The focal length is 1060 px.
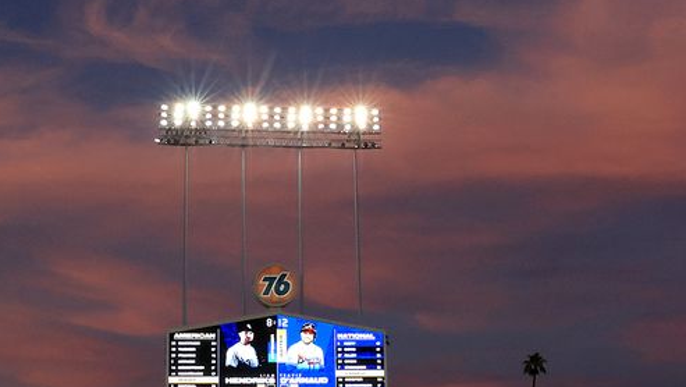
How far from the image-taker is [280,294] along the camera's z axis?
206 ft

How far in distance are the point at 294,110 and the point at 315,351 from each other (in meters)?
15.2

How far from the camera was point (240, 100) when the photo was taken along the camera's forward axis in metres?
67.4

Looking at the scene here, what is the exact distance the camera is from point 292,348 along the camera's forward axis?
62.1 m

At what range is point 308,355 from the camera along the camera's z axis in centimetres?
6219

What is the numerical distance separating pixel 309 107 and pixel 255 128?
3.74 m

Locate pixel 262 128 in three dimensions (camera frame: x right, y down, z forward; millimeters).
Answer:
(-5217, -4069, 67461)

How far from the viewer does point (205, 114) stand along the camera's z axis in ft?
219

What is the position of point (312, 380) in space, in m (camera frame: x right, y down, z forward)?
(-1.86, 11.10, 61.89)

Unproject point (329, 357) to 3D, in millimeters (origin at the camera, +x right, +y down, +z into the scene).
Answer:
(-880, 9766, 62450)

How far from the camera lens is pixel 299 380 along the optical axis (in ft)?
202

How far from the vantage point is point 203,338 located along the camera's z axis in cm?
6147

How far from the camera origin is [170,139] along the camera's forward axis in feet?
219

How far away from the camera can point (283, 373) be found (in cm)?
6156
